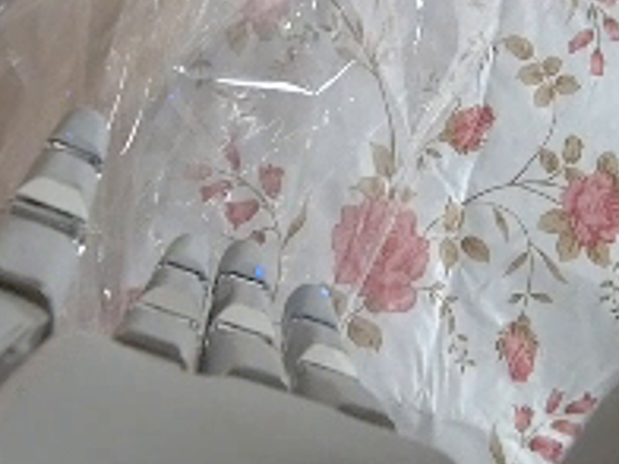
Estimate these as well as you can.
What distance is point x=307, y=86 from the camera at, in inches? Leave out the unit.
22
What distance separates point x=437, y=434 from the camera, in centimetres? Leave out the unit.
53
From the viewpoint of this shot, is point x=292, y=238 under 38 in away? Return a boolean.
True
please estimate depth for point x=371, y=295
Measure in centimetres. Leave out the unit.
54
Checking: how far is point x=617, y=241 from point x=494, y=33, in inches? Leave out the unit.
7
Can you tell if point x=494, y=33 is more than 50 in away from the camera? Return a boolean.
False
